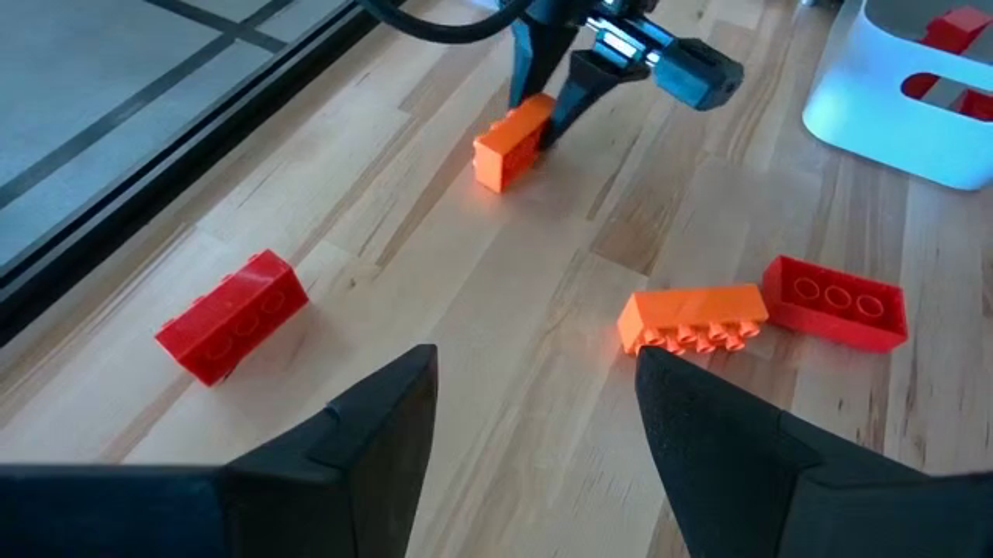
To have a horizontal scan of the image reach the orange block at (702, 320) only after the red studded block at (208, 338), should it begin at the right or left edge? left
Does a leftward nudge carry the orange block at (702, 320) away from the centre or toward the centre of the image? toward the centre
